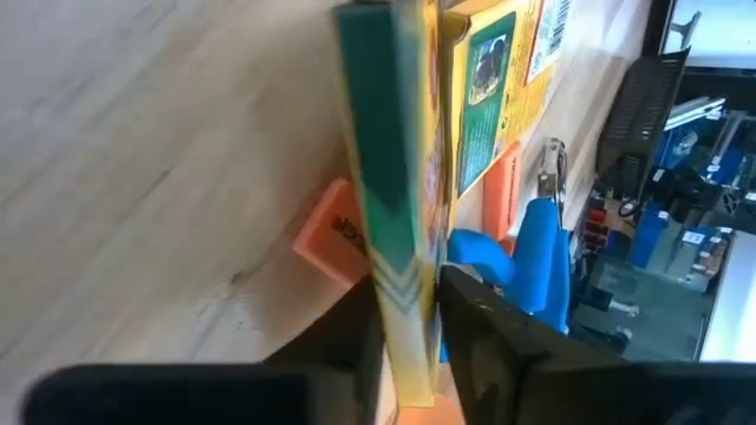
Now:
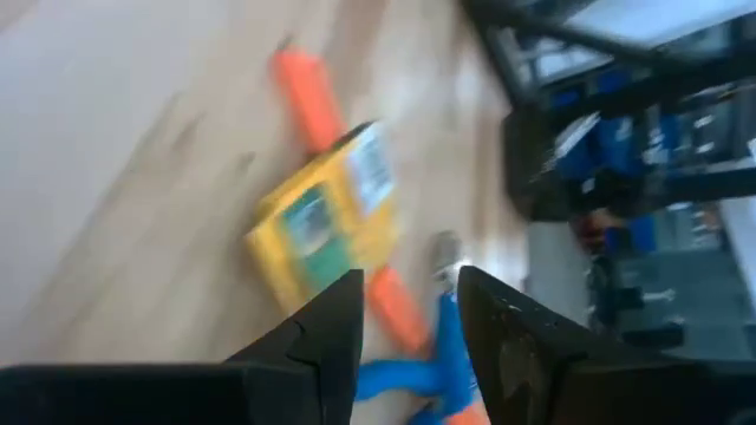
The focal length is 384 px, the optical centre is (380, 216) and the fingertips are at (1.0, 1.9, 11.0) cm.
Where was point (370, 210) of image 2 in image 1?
[535, 74]
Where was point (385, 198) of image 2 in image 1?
[548, 68]
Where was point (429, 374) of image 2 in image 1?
[508, 266]
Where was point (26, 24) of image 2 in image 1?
out of view
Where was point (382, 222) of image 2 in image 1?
[536, 92]
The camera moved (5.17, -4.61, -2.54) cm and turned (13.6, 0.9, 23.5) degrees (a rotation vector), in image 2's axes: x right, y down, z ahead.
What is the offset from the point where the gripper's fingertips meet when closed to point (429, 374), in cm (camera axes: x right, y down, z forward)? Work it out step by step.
In image 1: (508, 266)
Lens distortion: small
Corrected for the turn = (508, 266) rotated by (-13.6, -0.9, -23.5) degrees = (535, 302)
Shift in x = 535 - 429 = 106 px
Pixels from centre = 535 - 380 = 155 px
Depth = (focal length * move right - pixels from centre * move ahead) / shift = (384 * 5.17 - 155 * (-2.54)) / 106 = (1985.28 - (-393.7)) / 106 = 2378.98 / 106 = 22.4 cm
Right of the camera = (x - centre x) * depth / focal length = (429 - 380) * 22.4 / 384 = 2.9 cm
Down from the camera = (y - centre y) * depth / focal length = (374 - 216) * 22.4 / 384 = 9.2 cm
Offset = (right, down, depth) - fingertips = (2.9, 9.2, 22.4) - (1.0, 1.9, 11.0) = (1.9, 7.3, 11.4) cm
Between the fingers? no
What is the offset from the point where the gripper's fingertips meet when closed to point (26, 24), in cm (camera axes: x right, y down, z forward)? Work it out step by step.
In image 1: out of view, so can't triangulate
Depth: about 11.2 cm
Right of the camera = (x - centre x) * depth / focal length = (26 - 380) * 11.2 / 384 = -10.3 cm
Down from the camera = (y - centre y) * depth / focal length = (24 - 216) * 11.2 / 384 = -5.6 cm
Offset = (right, down, depth) - fingertips = (-10.3, -5.6, 11.2) - (1.0, 1.9, 11.0) = (-11.3, -7.5, 0.2) cm
Between the fingers? no
